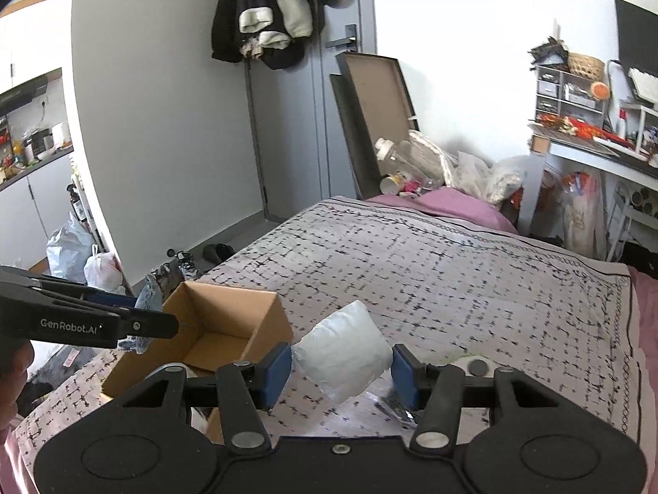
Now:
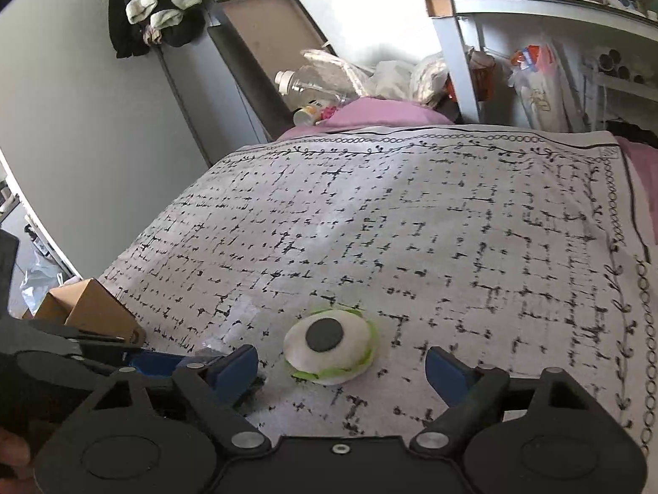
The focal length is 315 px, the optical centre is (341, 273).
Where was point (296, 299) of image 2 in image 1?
[439, 345]
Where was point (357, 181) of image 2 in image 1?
[459, 267]
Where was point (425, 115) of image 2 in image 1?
[497, 218]
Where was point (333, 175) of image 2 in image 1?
[439, 256]
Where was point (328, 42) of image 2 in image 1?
[415, 117]
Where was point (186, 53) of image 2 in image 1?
[276, 77]
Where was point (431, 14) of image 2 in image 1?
[531, 147]
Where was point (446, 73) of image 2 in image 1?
[519, 186]
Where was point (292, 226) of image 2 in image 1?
[416, 290]
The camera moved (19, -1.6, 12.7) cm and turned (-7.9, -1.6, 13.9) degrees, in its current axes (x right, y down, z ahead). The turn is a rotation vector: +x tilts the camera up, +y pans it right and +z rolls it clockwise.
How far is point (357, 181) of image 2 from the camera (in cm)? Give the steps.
Same point in image 1: (459, 267)
Lens distortion: too large to triangulate
Estimated depth ≈ 39.8 cm
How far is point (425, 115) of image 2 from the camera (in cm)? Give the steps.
Same point in image 1: (497, 218)
Lens distortion: too large to triangulate
Estimated depth ≈ 54.0 cm
